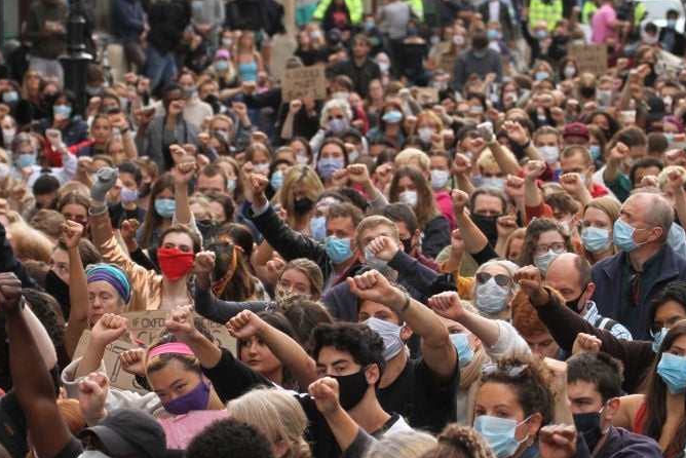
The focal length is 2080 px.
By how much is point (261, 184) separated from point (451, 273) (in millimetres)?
1419

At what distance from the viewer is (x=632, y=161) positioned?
14.5m

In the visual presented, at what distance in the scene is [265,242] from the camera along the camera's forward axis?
12110mm

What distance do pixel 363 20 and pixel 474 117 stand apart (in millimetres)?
11648

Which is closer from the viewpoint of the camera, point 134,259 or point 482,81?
point 134,259

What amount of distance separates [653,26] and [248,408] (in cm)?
2301

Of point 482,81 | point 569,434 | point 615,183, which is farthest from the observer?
point 482,81

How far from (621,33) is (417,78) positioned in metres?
5.36

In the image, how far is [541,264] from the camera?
33.2ft

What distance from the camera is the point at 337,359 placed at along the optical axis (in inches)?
286

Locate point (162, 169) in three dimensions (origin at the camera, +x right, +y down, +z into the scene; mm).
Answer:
(-1467, -481, 16982)

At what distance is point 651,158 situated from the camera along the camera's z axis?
13.7 metres

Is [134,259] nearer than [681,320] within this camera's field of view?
No

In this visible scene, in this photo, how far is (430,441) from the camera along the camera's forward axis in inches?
236

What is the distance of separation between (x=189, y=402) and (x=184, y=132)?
1026cm

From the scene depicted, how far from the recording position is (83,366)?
7831 mm

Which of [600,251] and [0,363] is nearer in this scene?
[0,363]

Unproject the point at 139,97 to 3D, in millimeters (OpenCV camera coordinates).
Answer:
(-2132, -1381, 21816)

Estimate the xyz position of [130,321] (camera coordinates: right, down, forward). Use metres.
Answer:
(-0.91, 0.40, 9.00)

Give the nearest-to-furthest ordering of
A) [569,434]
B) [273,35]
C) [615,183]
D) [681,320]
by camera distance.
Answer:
1. [569,434]
2. [681,320]
3. [615,183]
4. [273,35]

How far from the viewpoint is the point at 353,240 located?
34.3 feet

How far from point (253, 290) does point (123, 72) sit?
1778 cm

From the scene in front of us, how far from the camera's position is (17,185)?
14.4 metres
